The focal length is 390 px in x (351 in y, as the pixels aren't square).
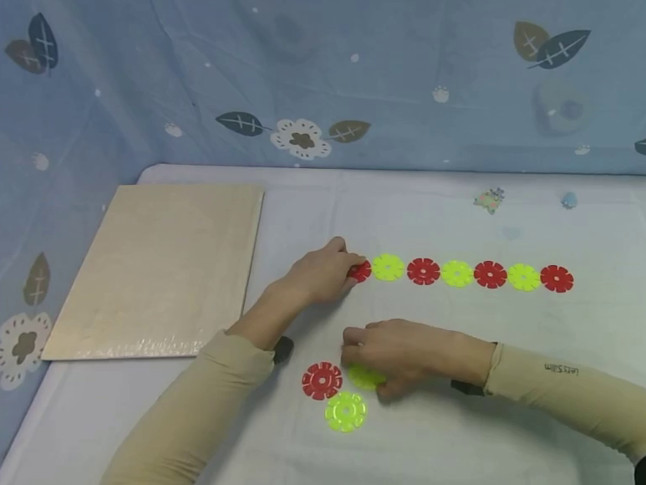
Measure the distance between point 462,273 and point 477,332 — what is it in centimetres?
9.6

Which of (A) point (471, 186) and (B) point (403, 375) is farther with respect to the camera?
(A) point (471, 186)

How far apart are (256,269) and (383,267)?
0.595ft

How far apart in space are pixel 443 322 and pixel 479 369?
0.152 meters

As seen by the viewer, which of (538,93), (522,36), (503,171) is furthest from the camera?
(503,171)

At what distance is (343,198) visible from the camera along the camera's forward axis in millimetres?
639

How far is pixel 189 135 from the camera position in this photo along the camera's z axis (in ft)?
2.162

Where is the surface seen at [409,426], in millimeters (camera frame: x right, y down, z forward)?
(100, 236, 438)

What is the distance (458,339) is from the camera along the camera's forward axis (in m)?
0.377

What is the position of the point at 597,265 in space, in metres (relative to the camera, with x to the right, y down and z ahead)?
(0.405, 0.038, 0.515)

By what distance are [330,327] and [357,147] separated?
1.028 ft

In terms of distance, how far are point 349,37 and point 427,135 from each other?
18.3 cm

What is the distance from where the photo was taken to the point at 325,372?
0.487 metres

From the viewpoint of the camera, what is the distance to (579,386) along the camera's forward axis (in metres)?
0.325

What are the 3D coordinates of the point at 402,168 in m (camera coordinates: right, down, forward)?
(0.134, -0.139, 0.646)

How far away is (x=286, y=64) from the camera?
0.523 metres

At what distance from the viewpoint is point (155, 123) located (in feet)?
2.119

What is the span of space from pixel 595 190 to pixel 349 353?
0.518 metres

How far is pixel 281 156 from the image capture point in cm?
67.4

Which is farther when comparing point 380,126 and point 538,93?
point 380,126

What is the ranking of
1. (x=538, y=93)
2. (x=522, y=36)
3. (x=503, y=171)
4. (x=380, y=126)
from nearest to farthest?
(x=522, y=36) → (x=538, y=93) → (x=380, y=126) → (x=503, y=171)

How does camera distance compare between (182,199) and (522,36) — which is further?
(182,199)

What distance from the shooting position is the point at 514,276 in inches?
20.76
